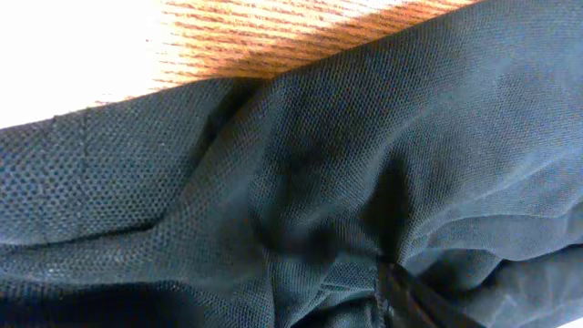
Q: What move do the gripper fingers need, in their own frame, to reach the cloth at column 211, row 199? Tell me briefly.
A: It's 2.0cm to the left, 2.9cm up and 0.4cm back.
